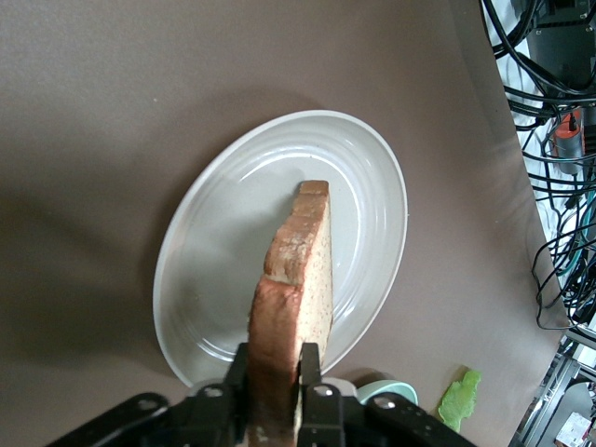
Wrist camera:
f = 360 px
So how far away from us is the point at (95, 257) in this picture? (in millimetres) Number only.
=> 177
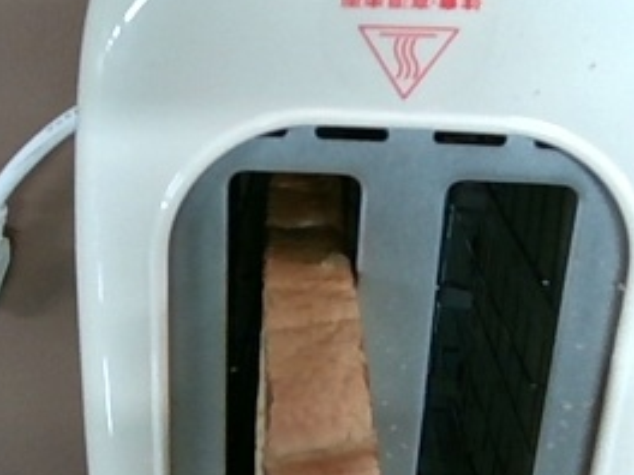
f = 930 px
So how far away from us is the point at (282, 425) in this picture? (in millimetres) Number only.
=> 151
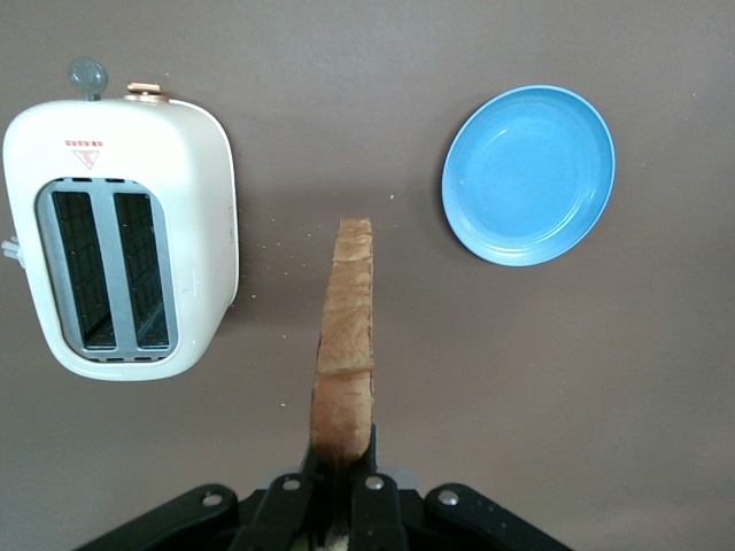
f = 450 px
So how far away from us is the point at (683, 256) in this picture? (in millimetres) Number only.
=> 579
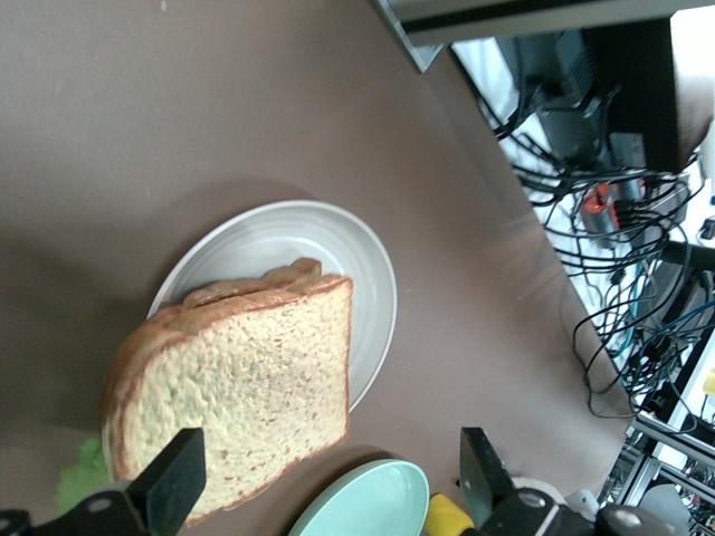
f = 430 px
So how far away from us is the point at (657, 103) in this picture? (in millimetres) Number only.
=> 416
